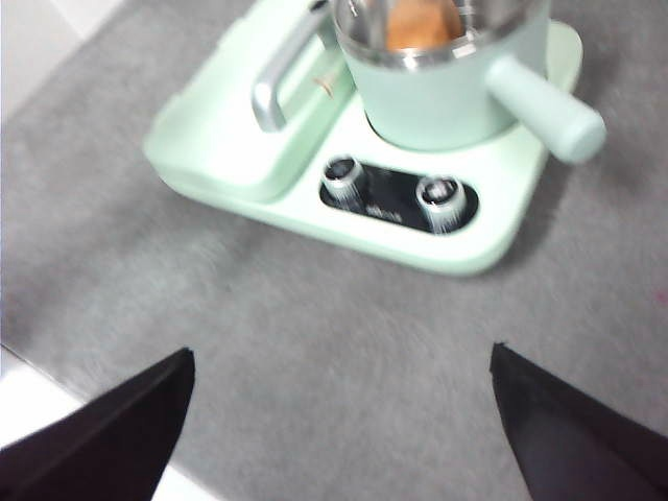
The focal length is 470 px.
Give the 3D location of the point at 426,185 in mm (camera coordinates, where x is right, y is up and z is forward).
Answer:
(61, 47, 345)

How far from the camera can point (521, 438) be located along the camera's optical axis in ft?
0.345

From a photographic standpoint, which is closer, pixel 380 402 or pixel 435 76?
pixel 435 76

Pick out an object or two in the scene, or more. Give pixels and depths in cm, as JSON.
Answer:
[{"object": "potato", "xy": [421, 25], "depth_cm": 33.9}]

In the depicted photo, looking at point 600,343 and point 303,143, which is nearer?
point 600,343

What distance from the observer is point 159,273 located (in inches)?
18.97

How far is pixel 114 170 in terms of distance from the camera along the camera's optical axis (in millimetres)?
605

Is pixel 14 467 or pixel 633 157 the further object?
pixel 633 157

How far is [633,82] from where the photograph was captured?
0.429 m

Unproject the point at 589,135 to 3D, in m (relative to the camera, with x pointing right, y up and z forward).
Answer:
(0.140, 0.065, 0.269)

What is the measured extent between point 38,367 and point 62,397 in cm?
5.4

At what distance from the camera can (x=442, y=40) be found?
1.114 feet

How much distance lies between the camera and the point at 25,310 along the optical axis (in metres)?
0.513

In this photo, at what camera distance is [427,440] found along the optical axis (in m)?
0.319

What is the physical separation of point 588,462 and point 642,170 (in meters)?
0.371

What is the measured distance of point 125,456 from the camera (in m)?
0.091

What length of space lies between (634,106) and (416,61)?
0.230 meters

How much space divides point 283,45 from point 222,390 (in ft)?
0.960
